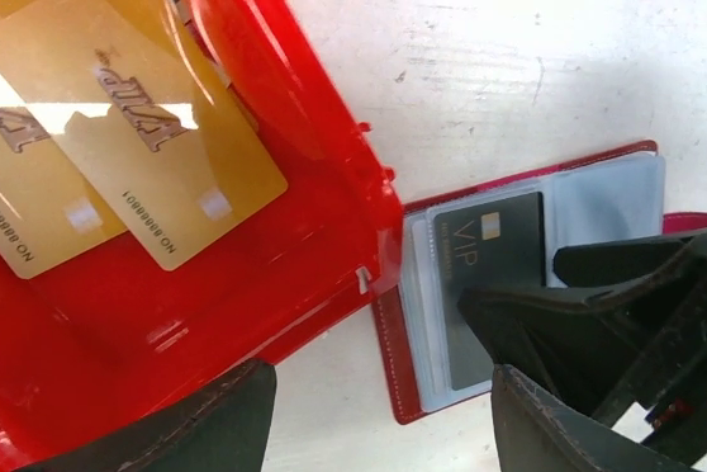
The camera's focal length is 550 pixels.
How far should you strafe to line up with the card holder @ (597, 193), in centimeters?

Right: 9.7 cm.

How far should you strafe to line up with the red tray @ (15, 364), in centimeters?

Left: 10.0 cm.

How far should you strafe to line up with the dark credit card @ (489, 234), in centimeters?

Right: 4.4 cm.

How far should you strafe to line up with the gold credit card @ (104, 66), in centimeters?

Left: 8.8 cm.

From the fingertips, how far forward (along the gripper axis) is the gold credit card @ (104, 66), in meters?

0.084 m.

